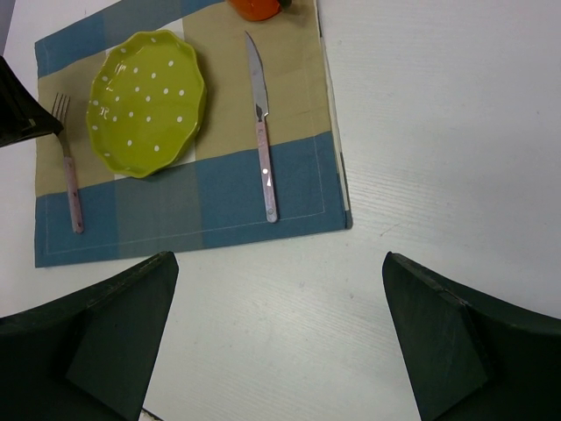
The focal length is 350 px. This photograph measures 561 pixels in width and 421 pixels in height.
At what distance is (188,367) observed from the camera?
16.10 inches

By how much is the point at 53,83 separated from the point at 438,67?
0.555 m

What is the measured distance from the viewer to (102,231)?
47.7 cm

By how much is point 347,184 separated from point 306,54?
15.3cm

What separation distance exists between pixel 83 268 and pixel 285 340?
0.312 m

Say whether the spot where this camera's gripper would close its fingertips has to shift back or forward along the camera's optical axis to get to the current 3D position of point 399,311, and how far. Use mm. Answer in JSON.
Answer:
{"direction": "back", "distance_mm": 22}

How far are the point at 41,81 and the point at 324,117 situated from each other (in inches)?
19.08

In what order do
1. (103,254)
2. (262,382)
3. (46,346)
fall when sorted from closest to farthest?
1. (46,346)
2. (262,382)
3. (103,254)

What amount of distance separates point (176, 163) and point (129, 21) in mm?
233

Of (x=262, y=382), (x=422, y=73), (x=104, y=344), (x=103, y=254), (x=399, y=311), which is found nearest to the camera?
(x=104, y=344)

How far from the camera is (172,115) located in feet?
1.440

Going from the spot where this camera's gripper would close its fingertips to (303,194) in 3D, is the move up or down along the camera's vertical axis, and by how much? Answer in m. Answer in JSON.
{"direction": "up", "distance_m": 0.037}

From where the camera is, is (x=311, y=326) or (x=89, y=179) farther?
(x=89, y=179)

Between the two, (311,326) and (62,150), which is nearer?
(311,326)

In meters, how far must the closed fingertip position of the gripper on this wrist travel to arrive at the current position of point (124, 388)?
0.074

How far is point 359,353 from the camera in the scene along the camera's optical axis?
0.337 m

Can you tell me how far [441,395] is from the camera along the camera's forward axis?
93mm

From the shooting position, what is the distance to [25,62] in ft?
1.895

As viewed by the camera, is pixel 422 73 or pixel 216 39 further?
pixel 216 39

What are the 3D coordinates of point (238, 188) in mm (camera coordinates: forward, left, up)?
(402, 45, 24)

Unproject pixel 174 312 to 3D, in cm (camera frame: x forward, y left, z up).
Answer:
(42.3, 12.6, -12.7)

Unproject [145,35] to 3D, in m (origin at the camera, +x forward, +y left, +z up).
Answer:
(0.451, 0.174, 0.229)

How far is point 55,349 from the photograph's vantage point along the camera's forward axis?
0.071 metres

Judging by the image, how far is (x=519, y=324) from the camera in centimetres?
6.8

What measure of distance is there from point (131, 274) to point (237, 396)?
32.8 cm

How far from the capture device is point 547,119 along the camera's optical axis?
294mm

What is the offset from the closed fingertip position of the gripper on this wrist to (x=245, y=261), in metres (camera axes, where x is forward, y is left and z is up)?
(0.243, 0.036, -0.039)
